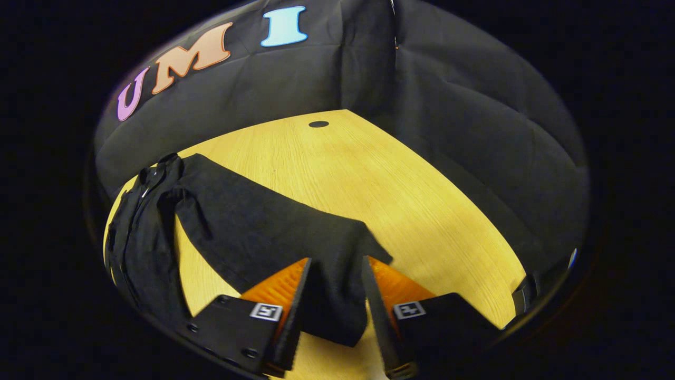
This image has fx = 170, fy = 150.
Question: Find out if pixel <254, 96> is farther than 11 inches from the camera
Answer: yes

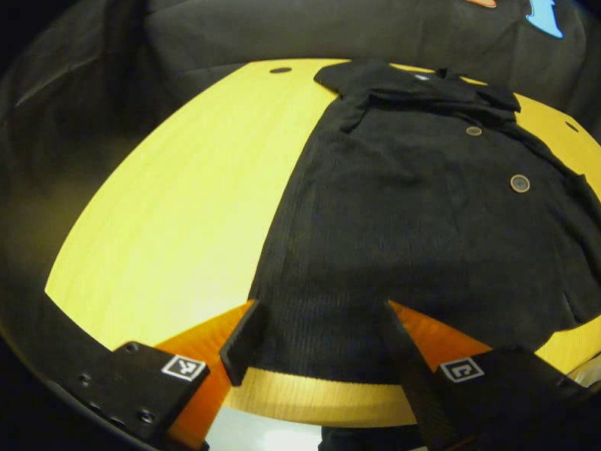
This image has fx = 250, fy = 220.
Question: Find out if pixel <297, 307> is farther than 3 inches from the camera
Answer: yes

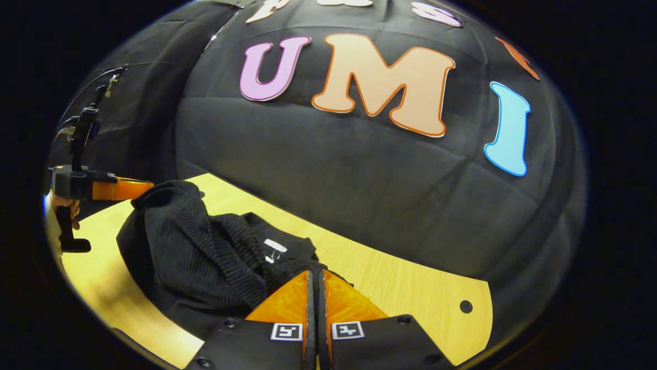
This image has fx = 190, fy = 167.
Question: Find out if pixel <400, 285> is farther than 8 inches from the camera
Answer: yes

